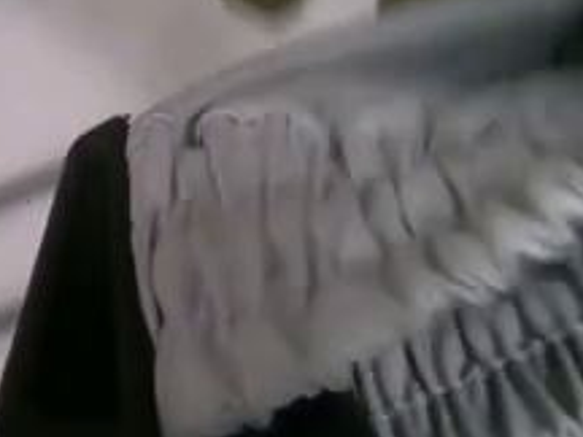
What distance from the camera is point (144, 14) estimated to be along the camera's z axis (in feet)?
3.530

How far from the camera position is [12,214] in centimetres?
95.5

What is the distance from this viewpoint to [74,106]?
1.017m

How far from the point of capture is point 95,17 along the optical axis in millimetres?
1068

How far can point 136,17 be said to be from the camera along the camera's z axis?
1.073 metres
